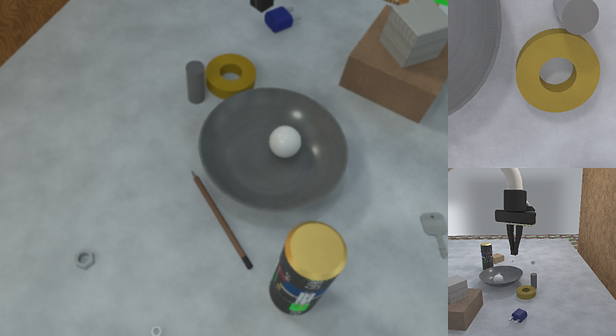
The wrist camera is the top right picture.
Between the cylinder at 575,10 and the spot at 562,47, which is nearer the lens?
Should be the cylinder at 575,10.
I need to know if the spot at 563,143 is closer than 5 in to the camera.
no
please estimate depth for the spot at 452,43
Roughly 28.0 cm from the viewpoint.
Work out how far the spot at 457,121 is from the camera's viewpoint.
31.6 cm, roughly.
